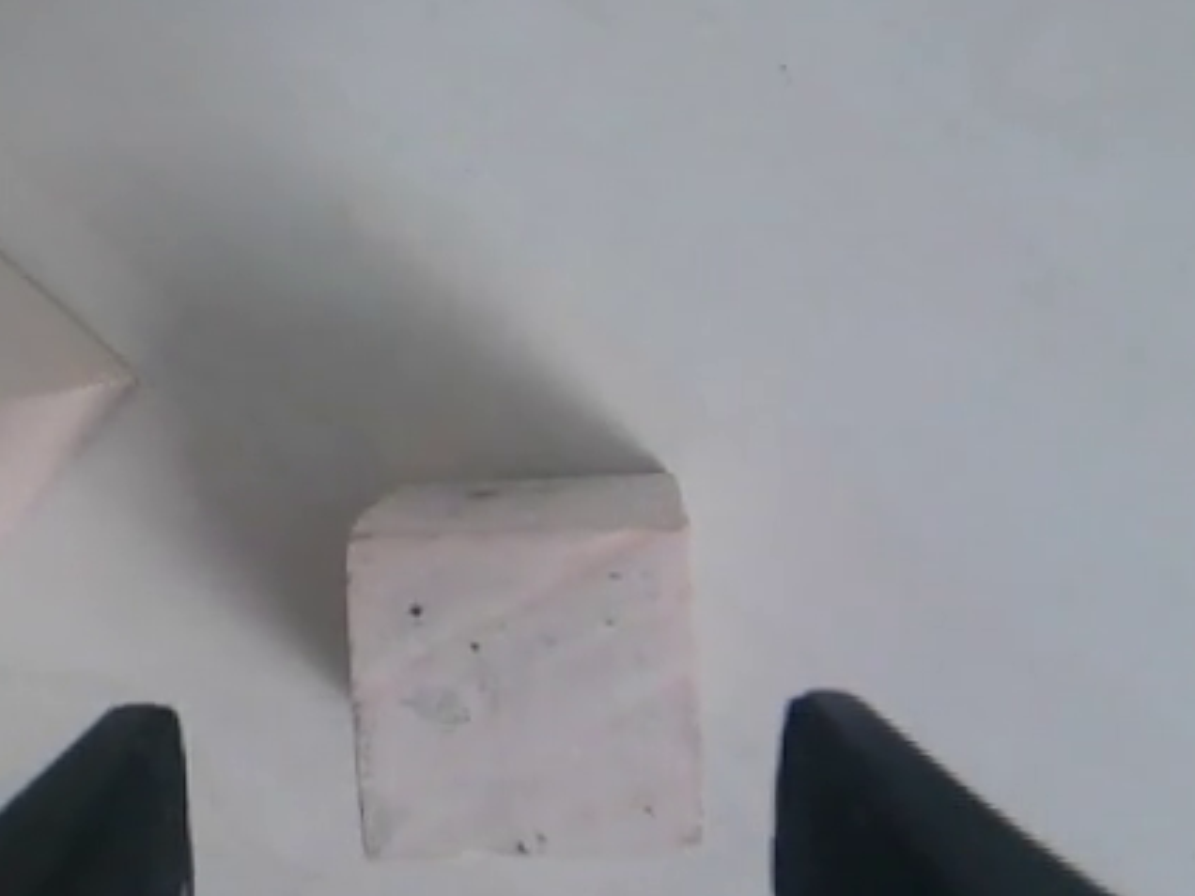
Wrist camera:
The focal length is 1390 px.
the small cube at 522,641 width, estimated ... 40 mm
